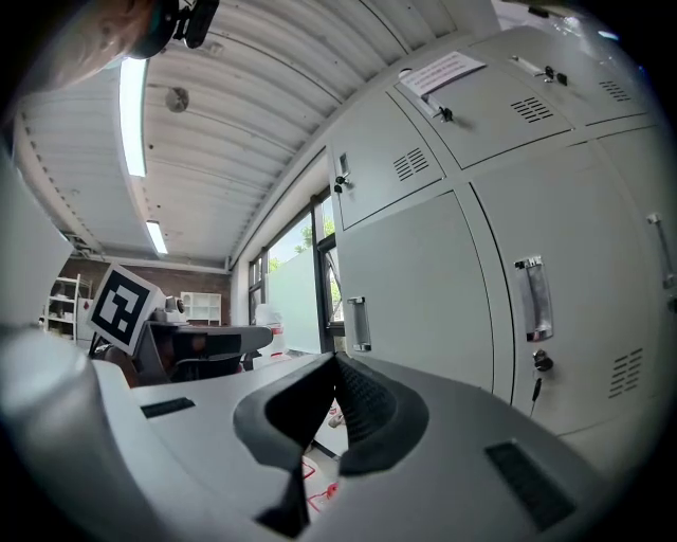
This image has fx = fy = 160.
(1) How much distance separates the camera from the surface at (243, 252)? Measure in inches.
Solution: Roughly 119.0 in from the viewpoint.
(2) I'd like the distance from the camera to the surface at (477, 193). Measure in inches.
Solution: About 7.6 in from the camera.
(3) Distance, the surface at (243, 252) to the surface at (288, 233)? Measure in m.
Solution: The distance is about 1.385 m.
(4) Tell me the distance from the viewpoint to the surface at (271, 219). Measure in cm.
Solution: The camera is 213.8 cm from the surface at (271, 219).
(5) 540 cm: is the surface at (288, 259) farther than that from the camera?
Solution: No.
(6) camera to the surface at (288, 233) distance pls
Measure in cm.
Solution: Depth: 234.7 cm.
